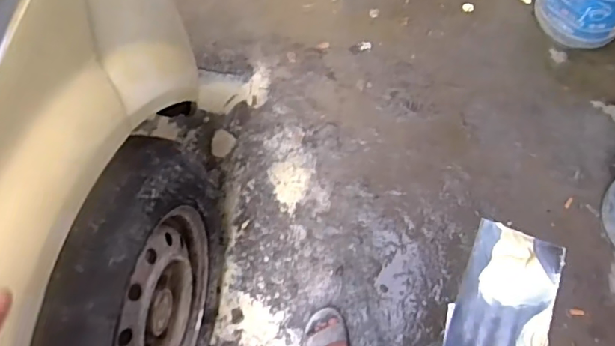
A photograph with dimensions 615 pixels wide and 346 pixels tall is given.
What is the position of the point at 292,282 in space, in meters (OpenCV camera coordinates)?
(-0.031, 0.266, 1.341)

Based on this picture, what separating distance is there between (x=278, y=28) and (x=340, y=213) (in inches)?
25.18

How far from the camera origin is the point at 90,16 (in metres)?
0.713

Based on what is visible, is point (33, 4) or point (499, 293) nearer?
point (499, 293)

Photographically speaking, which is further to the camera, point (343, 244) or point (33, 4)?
point (343, 244)

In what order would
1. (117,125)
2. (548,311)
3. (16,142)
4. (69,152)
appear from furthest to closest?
(117,125)
(69,152)
(16,142)
(548,311)

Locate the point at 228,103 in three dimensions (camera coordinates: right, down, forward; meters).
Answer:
(-0.221, -0.202, 1.548)

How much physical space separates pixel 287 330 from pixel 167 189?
539 millimetres

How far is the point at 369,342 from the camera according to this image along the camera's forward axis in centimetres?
128.2

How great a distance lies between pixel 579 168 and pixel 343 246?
0.659m

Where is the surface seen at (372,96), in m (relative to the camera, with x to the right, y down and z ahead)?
(0.189, -0.222, 1.497)

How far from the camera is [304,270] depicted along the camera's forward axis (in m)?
1.346

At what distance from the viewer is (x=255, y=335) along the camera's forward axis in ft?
4.300

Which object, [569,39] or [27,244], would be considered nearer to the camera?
[27,244]

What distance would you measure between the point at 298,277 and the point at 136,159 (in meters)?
0.600

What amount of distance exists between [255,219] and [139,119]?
670mm

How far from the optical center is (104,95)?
2.378 ft

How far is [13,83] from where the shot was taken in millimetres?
590

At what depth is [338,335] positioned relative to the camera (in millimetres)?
1233

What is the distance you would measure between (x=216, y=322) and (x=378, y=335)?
0.388 metres

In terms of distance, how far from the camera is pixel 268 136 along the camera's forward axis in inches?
58.56

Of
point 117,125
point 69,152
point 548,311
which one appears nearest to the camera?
point 548,311

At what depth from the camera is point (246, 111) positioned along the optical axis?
1.529m
